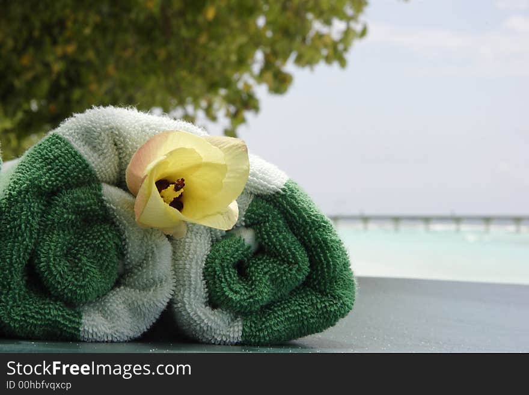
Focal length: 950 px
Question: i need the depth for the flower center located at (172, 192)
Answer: Somewhere near 59.0 centimeters.

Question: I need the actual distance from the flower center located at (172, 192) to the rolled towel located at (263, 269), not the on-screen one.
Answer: Approximately 7.8 centimeters.

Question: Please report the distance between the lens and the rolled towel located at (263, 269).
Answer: Somewhere near 61.2 centimeters.

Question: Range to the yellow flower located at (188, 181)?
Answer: Somewhere near 59.2 centimeters.

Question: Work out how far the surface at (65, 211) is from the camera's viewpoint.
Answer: About 59.1 centimeters.

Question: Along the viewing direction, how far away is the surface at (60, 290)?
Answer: Maybe 58.8 centimeters.

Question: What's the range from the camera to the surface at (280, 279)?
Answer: That's 61.1 centimeters.

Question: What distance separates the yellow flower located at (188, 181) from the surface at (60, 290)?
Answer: About 10.4 centimeters, straight-line.

